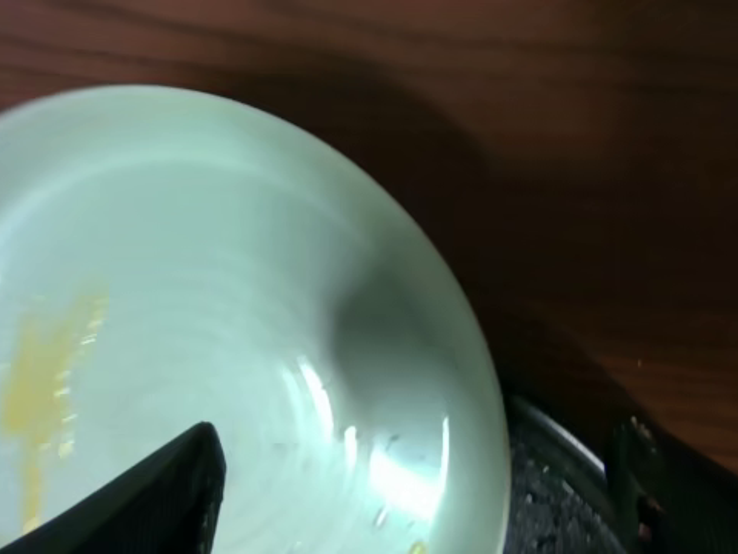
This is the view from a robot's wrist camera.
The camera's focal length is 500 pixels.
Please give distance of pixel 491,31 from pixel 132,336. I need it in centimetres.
14 centimetres
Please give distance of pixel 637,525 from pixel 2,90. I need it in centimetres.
25 centimetres
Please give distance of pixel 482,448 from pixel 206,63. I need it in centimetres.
16 centimetres
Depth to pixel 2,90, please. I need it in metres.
0.20 metres
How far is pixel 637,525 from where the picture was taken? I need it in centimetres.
8 centimetres
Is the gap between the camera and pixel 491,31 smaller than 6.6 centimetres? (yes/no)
No
